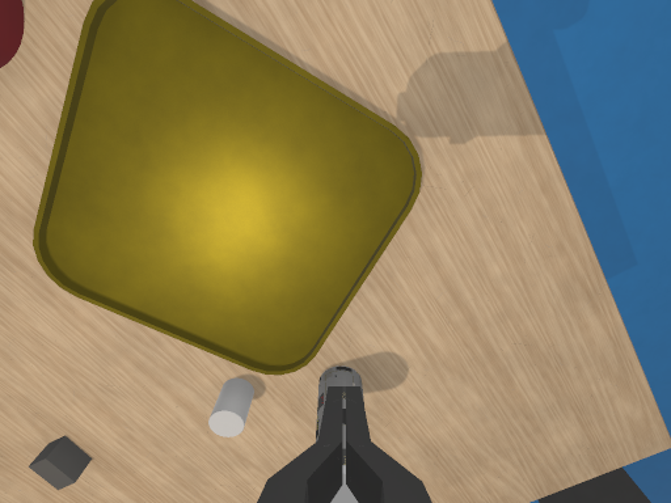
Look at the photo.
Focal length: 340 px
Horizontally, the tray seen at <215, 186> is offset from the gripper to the left.
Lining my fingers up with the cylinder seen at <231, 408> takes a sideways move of 0.123 metres left.
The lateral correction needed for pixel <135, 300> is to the left.
